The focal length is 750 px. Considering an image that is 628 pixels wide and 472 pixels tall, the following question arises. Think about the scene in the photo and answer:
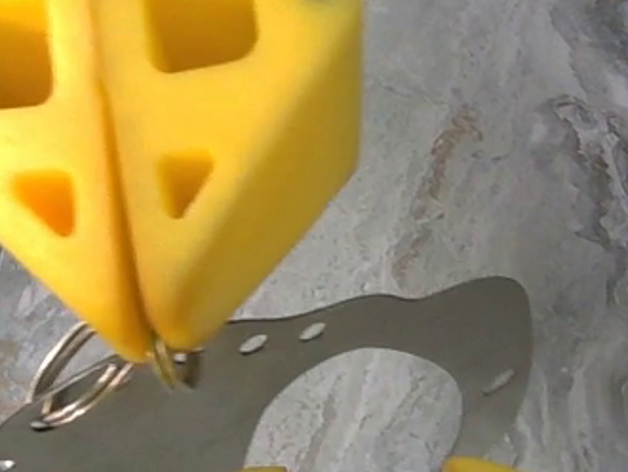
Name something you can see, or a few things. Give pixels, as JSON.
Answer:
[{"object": "flat metal plate", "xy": [415, 332]}]

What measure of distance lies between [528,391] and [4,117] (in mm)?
251

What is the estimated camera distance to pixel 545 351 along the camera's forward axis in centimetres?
29.4

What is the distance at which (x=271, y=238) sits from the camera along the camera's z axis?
0.261 ft

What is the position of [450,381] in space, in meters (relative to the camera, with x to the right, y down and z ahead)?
(0.053, 0.056, 0.284)

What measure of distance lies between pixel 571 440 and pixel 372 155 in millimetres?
162

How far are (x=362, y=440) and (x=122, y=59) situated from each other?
0.222 metres

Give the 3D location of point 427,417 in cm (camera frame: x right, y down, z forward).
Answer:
(4.2, 6.7, 27.5)

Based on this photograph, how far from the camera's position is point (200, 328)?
0.249ft

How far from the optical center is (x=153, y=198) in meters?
0.068

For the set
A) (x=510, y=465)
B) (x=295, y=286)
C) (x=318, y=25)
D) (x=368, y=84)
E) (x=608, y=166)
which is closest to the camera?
(x=318, y=25)

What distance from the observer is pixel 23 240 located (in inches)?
2.69

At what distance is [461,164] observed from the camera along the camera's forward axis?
0.360 meters

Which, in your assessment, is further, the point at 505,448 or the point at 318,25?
the point at 505,448

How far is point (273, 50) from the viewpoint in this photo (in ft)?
0.225

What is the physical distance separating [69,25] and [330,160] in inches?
1.17

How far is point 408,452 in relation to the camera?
0.266m

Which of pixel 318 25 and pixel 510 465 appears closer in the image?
pixel 318 25
